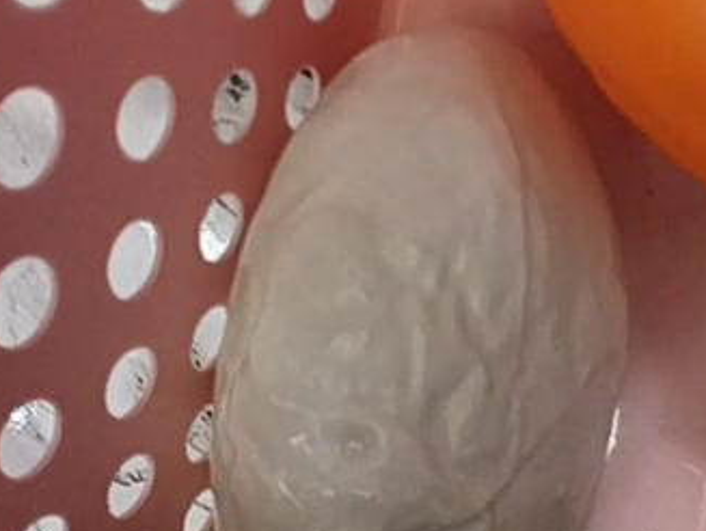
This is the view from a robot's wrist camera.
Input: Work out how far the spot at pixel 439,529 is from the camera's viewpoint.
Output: 3.0 inches
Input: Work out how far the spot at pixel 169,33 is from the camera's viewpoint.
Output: 2.7 inches
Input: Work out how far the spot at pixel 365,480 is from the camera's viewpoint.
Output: 2.9 inches
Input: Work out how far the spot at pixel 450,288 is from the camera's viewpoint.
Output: 2.8 inches
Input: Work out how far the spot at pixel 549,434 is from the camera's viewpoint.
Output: 3.1 inches
